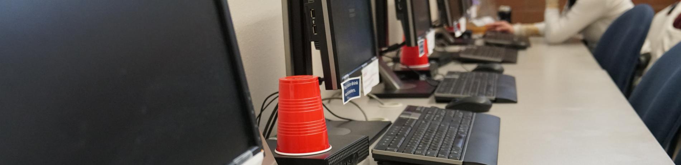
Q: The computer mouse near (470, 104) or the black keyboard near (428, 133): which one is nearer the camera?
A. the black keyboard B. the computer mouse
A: A. the black keyboard
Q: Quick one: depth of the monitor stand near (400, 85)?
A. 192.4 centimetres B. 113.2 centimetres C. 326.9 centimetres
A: A. 192.4 centimetres
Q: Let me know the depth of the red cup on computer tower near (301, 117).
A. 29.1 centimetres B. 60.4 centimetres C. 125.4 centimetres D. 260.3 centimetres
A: C. 125.4 centimetres
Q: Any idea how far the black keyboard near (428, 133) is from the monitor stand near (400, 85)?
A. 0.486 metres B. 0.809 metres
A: A. 0.486 metres
